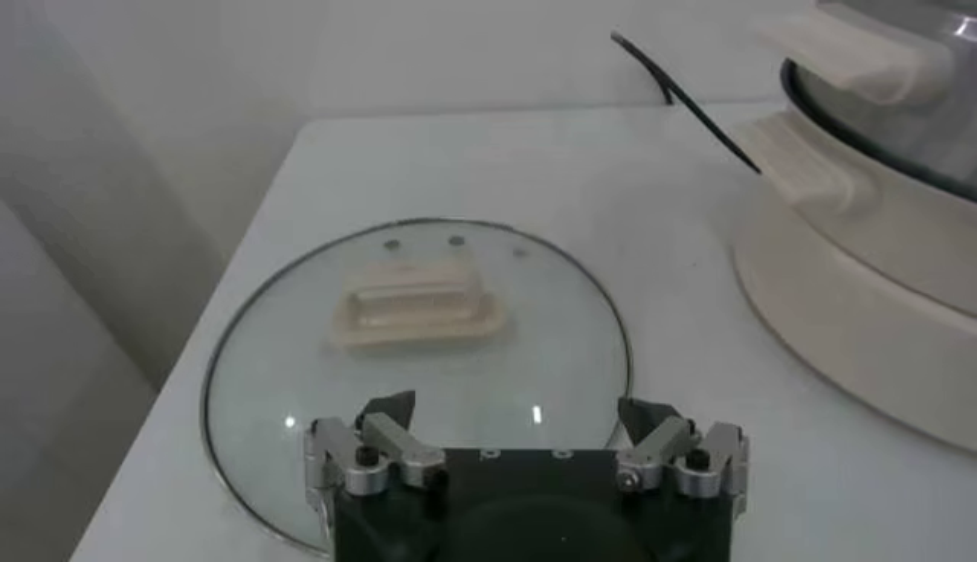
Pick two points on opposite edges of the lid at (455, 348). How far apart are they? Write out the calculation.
Actual size ≈ 28.5 cm
Endpoints: (205, 439), (607, 294)
Apparent size = √((607 - 205)² + (439 - 294)²) = 427 px
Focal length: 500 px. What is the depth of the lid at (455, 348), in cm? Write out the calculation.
Depth = focal length × actual size / apparent size = 500 × 28.5 / 427 = 33.4 cm
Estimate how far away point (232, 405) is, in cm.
31.5
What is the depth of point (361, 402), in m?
0.313
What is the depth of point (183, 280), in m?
0.756
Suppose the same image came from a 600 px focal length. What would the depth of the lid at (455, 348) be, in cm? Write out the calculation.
Depth = focal length × actual size / apparent size = 600 × 28.5 / 427 = 40.0 cm
